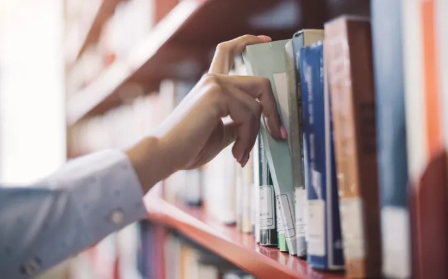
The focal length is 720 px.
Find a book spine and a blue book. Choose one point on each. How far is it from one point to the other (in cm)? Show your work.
Book spine: at (356, 143), depth ≈ 64.7 cm
Blue book: at (319, 164), depth ≈ 69.9 cm
Offset in the image plane ≈ 3.4 cm
Depth offset = 69.9 − 64.7 = 5.2 cm
Distance = √(offset in the image plane² + depth offset²) = √(3.4² + 5.2²) = 6.2 cm
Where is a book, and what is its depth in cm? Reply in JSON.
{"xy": [296, 130], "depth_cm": 76.7}
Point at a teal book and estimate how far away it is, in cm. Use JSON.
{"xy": [273, 147], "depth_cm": 80.3}
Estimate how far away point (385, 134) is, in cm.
61.4
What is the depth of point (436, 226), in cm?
57.4
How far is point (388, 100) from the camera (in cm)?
61.4
